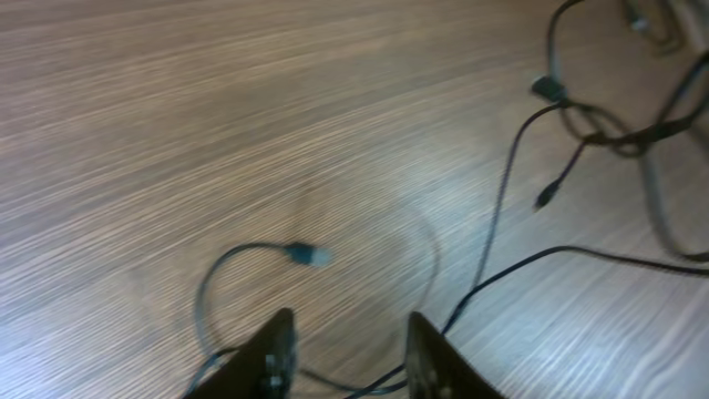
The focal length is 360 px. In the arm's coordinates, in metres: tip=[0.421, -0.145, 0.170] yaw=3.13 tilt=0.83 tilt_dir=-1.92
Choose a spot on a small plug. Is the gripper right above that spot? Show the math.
Small plug: pixel (308, 255)
Where the gripper would land: (264, 319)
Error right in the picture ~ 0.029 m
Error up in the picture ~ 0.048 m
Picture right, in the arm's axes = (cos(yaw), sin(yaw)) = (cos(3.13), sin(3.13)) = (-1.000, 0.012)
Picture up, in the arm's axes = (-sin(yaw), cos(yaw)) = (-0.012, -1.000)
Move = error right * picture right + error up * picture up = 0.029 * (-1.000, 0.012) + 0.048 * (-0.012, -1.000) = (-0.030, -0.048) m
New position = tip + move = (0.421, -0.145) + (-0.030, -0.048) = (0.391, -0.193) m
Distance to move = sqrt((-0.030)**2 + (-0.048)**2) = 0.057 m
Lined up (within 0.02 m)? 0.057 >= 0.02, so no
